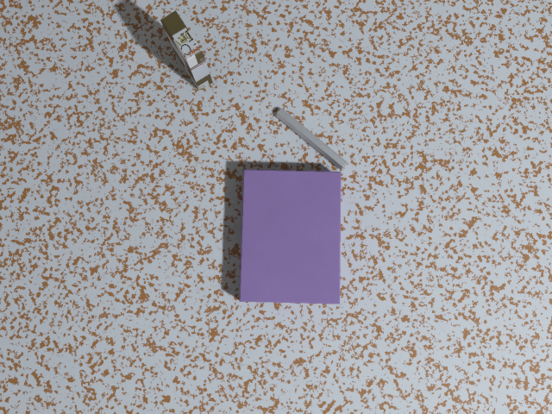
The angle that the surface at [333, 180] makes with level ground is 0°.
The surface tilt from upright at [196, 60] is 1°.
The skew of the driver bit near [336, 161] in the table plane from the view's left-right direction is 41°.
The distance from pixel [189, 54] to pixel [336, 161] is 13 cm.
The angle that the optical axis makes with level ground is 82°.
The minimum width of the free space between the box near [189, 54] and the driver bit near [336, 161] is 6 cm.
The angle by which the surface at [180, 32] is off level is 0°.
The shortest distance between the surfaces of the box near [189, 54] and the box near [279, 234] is 8 cm.
